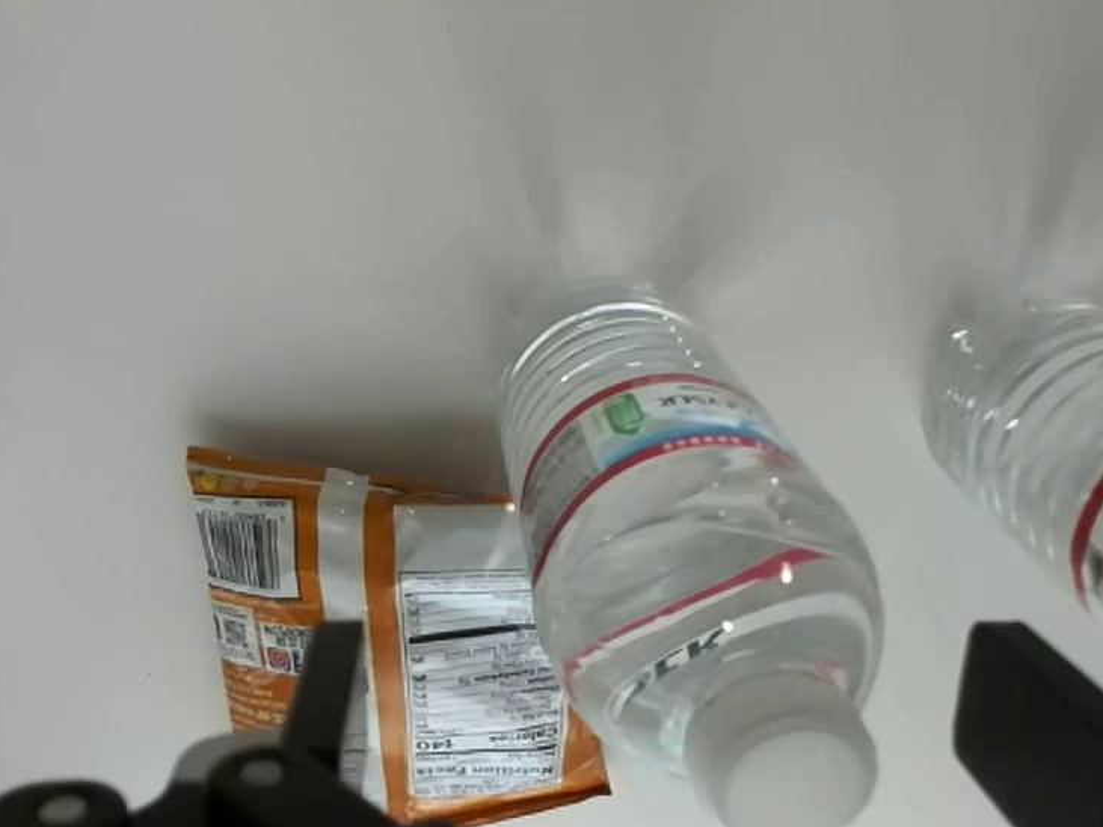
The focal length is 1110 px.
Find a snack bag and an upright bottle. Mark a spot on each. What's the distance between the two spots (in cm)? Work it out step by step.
Snack bag: at (476, 666), depth: about 35.3 cm
Upright bottle: at (694, 504), depth: about 20.2 cm
Offset across the image: about 6.0 cm
Depth offset = 35.3 - 20.2 = 15.1 cm
Total distance = sqrt(offset across the image^2 + depth offset^2) = sqrt(6.0^2 + 15.1^2) = 16.2 cm
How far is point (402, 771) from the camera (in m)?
0.372
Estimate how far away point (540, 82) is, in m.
0.305
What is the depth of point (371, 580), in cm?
33.5
